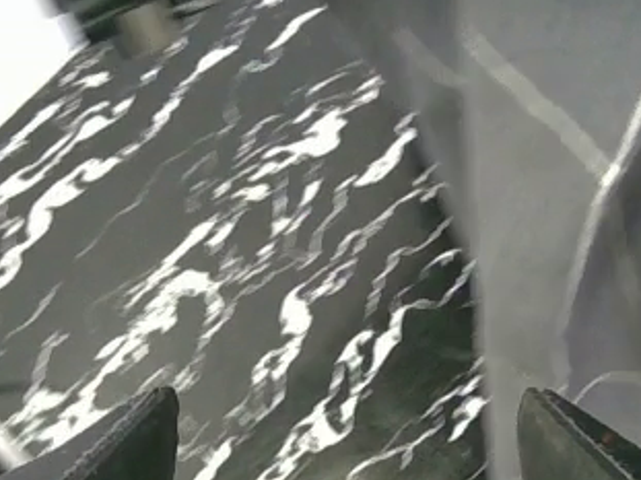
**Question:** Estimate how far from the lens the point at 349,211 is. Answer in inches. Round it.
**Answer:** 21

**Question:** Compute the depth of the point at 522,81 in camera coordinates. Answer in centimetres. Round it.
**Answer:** 18

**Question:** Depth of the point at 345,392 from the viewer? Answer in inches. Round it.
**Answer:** 19

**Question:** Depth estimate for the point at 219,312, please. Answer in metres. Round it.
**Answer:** 0.53

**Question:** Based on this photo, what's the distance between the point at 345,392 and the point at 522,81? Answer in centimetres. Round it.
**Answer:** 33

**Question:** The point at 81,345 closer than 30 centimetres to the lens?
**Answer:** no

